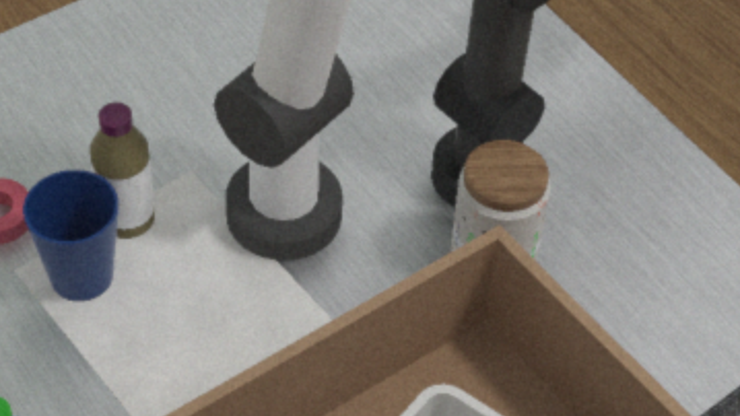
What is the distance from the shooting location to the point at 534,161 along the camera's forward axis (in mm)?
1444

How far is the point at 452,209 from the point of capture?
157.7cm

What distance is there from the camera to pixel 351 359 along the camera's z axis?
1.385 m

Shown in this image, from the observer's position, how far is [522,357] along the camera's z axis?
1.467 m

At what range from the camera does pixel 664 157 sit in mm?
1627

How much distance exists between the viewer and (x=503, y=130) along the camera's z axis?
1.488 metres

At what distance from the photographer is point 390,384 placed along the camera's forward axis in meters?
1.447

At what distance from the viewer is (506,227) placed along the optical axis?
1436 mm

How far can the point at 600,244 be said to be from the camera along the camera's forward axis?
1.557 m
